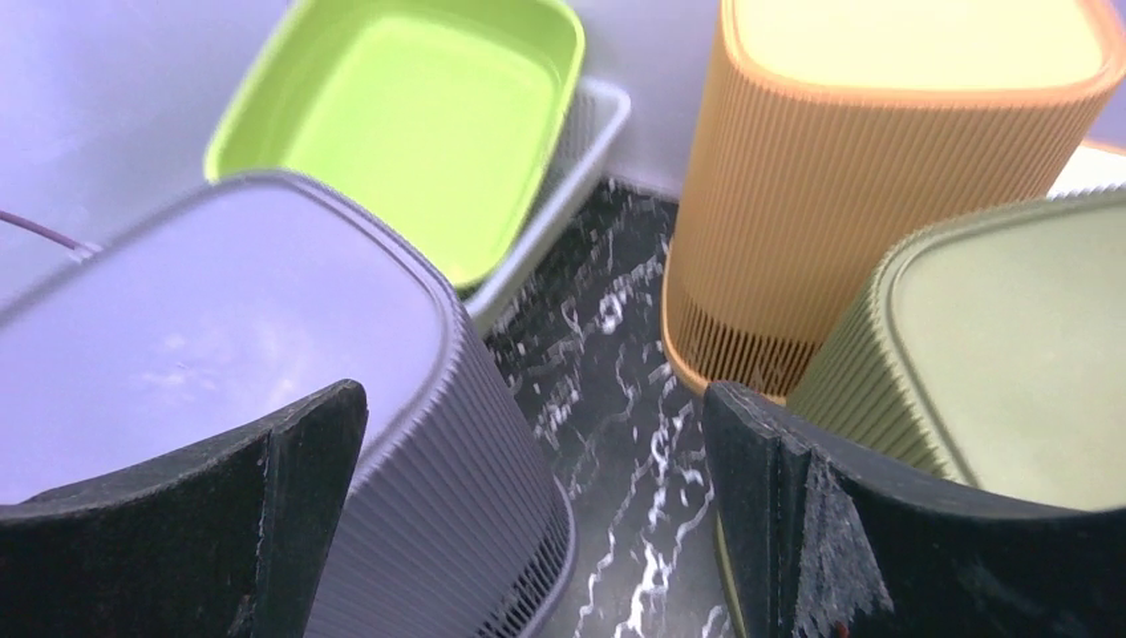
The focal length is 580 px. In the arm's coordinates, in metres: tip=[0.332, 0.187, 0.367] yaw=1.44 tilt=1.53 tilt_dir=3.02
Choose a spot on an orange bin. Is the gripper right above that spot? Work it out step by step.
Orange bin: at (877, 200)
Where the gripper would land: (556, 475)
Offset right in the image ≈ 0.180 m
Offset up in the image ≈ 0.175 m
Image right, in the arm's axes = (cos(yaw), sin(yaw)) = (cos(1.44), sin(1.44)) = (0.130, 0.991)
Image up, in the arm's axes = (-sin(yaw), cos(yaw)) = (-0.991, 0.130)
Move = offset right * image right + offset up * image up = 0.180 * (0.130, 0.991) + 0.175 * (-0.991, 0.130) = (-0.150, 0.201) m
Target = tip + move = (0.332, 0.187) + (-0.150, 0.201) = (0.182, 0.388) m
Length of the move = sqrt((-0.150)^2 + 0.201^2) = 0.251 m
Lined up (within 0.02 m)? 0.251 >= 0.02, so no
